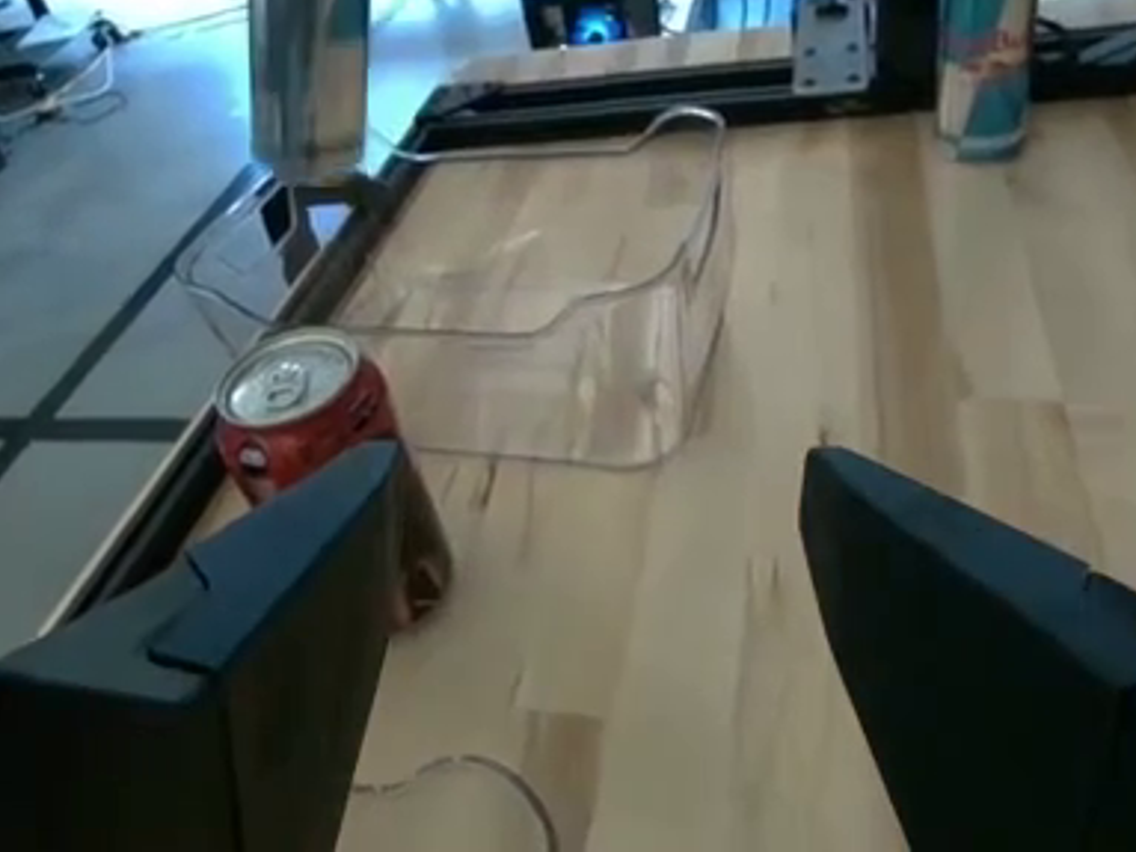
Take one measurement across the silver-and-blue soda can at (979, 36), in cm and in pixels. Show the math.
Real size ≈ 4.9 cm
Opposite edges: (939, 33), (1030, 42)
Size in pixels = √((1030 − 939)² + (42 − 33)²) = 91 px
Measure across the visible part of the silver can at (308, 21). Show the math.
Real size ≈ 4.9 cm
Opposite edges: (251, 20), (369, 23)
Size in pixels = √((369 − 251)² + (23 − 20)²) = 118 px
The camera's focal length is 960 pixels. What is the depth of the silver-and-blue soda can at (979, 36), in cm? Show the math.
Depth = focal length × real size / size in pixels = 960 × 4.9 / 91 = 51.7 cm
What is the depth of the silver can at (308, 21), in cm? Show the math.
Depth = focal length × real size / size in pixels = 960 × 4.9 / 118 = 39.9 cm
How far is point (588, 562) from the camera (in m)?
0.409
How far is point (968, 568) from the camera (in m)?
0.075
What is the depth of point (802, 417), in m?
0.451
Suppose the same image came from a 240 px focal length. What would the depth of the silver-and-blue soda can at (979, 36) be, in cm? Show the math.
Depth = focal length × real size / size in pixels = 240 × 4.9 / 91 = 12.9 cm
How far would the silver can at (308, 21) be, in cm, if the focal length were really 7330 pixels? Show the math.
Depth = focal length × real size / size in pixels = 7330 × 4.9 / 118 = 304.4 cm
